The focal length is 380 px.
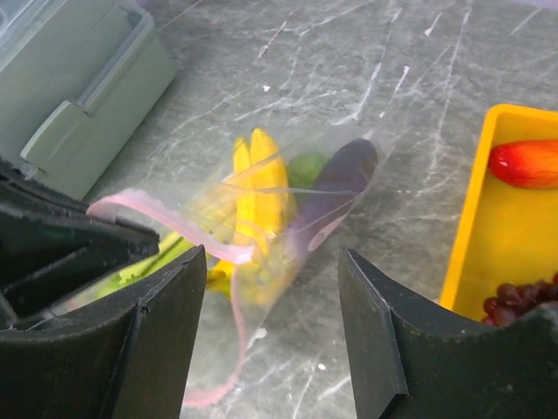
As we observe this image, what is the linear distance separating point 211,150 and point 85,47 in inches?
7.99

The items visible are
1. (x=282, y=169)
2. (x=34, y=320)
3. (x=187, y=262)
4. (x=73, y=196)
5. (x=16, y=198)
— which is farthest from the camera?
(x=73, y=196)

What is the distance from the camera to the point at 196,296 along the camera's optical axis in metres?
0.133

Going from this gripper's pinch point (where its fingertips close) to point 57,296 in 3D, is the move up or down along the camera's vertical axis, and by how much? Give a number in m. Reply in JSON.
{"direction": "down", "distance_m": 0.029}

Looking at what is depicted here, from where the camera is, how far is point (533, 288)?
0.355 meters

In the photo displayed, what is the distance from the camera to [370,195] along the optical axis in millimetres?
476

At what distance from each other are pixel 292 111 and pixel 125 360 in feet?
1.667

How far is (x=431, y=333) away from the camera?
2.38 inches

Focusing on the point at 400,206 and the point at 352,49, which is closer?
the point at 400,206

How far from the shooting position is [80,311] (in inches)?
3.26

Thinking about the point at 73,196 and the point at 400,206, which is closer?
the point at 400,206

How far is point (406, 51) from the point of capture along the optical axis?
21.39 inches

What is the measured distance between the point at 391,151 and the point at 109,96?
387 millimetres

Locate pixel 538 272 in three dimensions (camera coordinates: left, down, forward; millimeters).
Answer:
(-278, 68, 396)

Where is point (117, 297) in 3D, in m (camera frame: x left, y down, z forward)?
(0.039, 0.021, 0.091)

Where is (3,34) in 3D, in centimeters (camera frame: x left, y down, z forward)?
(29.9, -19.0, 41.3)

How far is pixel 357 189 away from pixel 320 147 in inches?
4.83

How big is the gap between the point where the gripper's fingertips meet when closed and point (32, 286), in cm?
13.8

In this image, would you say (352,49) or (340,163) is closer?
(340,163)

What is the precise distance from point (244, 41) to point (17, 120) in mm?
353

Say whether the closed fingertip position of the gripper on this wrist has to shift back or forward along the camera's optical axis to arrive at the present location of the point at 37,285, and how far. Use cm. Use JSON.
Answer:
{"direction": "forward", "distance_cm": 5.2}

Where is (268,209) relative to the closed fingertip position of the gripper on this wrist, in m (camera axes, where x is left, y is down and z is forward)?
(0.008, -0.019, 0.232)

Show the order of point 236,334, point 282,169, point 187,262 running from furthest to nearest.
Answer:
point 236,334
point 282,169
point 187,262

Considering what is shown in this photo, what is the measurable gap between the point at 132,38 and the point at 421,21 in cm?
41.8

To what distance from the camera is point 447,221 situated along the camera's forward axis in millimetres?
441

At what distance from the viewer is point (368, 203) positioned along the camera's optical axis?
472 mm

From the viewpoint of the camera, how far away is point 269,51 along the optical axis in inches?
23.81
